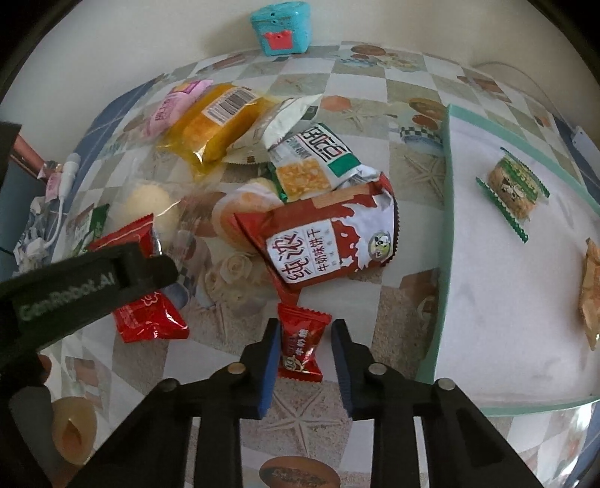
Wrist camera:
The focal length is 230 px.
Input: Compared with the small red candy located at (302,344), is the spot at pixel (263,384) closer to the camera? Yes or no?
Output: Yes
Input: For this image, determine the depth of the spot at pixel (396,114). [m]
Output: Estimated at 0.175 metres.
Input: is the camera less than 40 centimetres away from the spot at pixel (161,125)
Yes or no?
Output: Yes
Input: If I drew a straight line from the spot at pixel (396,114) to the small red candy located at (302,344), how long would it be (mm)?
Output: About 214 millimetres, straight-line.
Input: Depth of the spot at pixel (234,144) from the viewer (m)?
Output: Roughly 0.156 metres from the viewpoint.
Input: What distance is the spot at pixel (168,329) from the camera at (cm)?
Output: Looks like 13.0 centimetres.
